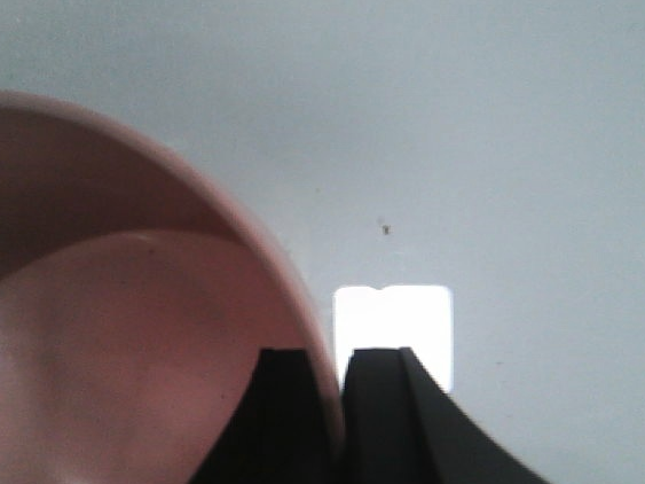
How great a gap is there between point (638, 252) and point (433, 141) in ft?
0.313

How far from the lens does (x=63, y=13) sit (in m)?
0.209

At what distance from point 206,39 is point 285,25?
0.030 m

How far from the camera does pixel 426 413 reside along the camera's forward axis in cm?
8.5

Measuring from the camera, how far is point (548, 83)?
220 mm

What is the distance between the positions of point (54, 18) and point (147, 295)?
11.5 centimetres

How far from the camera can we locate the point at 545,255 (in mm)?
225

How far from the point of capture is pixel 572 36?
219mm

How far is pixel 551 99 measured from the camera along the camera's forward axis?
22.0cm

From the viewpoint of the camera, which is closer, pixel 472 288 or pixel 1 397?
pixel 1 397

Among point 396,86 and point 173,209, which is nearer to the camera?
point 173,209

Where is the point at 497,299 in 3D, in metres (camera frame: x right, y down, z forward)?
(0.071, 0.023, 0.226)

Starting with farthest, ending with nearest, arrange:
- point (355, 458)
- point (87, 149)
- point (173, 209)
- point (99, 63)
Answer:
point (99, 63) > point (173, 209) > point (87, 149) > point (355, 458)

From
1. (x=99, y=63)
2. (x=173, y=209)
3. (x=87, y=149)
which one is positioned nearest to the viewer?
(x=87, y=149)

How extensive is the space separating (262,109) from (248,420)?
152 millimetres

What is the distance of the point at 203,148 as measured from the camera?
8.48 inches

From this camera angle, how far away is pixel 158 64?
0.212m

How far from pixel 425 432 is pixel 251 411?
27 millimetres

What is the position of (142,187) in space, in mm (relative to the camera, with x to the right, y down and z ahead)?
(-54, -16, 169)

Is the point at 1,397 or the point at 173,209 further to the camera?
the point at 173,209

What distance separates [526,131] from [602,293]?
2.86 inches

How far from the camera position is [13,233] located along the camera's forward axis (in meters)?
0.154

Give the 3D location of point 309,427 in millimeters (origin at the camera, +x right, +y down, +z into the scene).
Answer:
(-2, 28, 85)
